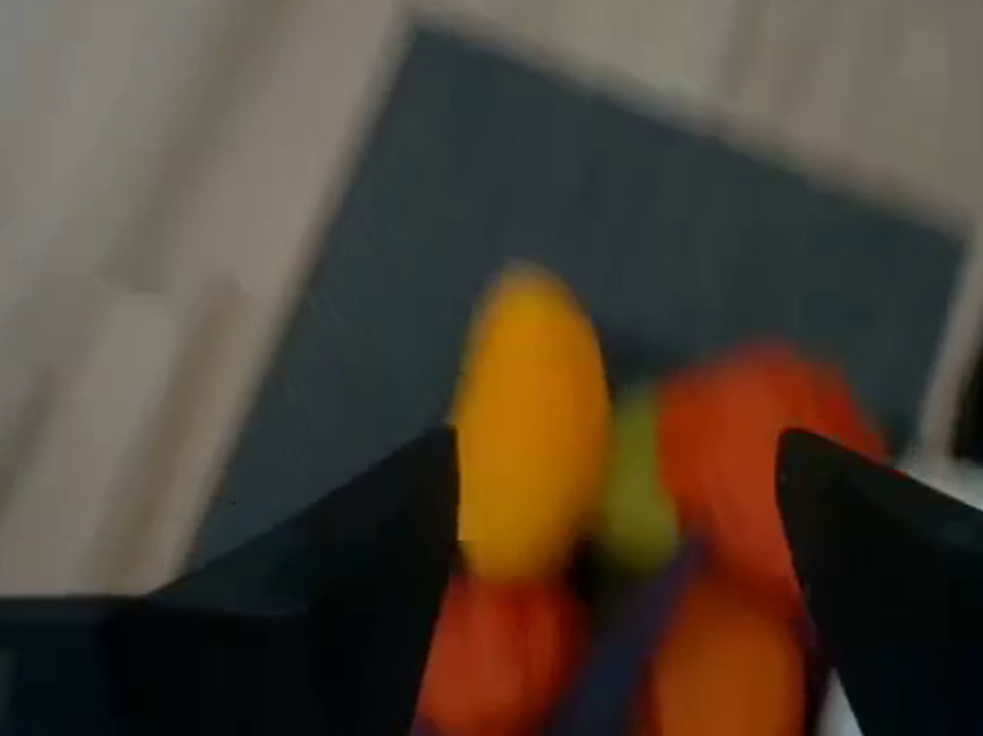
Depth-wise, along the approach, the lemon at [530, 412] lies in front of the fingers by 11 cm.
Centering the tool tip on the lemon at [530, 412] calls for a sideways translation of 2 cm to the left.
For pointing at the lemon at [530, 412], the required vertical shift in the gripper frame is down.
